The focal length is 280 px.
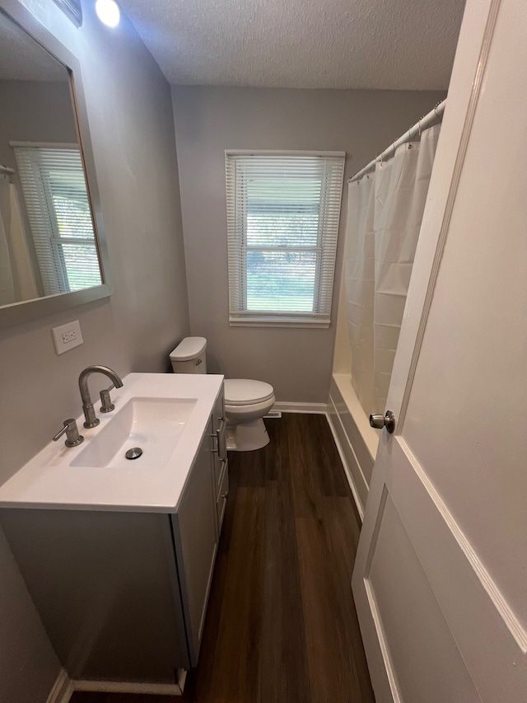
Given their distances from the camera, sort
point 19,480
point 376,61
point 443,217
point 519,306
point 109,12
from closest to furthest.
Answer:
point 519,306
point 443,217
point 19,480
point 109,12
point 376,61

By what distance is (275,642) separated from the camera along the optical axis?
43.4 inches

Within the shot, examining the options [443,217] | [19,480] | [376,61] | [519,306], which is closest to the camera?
[519,306]

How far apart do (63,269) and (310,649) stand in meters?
1.67

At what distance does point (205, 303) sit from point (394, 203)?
4.99 feet

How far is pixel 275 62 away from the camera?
1572 mm

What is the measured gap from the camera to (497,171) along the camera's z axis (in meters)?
0.49

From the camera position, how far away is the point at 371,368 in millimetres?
1764

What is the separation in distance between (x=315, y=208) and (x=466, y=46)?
1543mm

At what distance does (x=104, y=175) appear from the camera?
1.14m

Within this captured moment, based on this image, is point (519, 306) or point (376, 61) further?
point (376, 61)

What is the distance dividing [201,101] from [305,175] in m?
0.83

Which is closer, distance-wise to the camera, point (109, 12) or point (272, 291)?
point (109, 12)

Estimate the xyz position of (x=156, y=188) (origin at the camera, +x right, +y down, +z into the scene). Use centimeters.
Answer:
(-63, -95, 164)

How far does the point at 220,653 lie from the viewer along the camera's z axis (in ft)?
3.52

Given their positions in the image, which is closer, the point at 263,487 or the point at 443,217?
the point at 443,217

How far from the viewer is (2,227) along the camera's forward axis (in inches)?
28.7

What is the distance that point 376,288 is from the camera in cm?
141

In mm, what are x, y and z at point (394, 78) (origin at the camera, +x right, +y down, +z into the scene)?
(789, -1637, 1689)

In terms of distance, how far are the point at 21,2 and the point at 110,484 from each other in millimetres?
1299

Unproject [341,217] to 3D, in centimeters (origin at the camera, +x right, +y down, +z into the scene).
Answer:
(57, -98, 208)

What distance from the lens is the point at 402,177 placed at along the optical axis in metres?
1.22

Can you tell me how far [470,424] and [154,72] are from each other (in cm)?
225
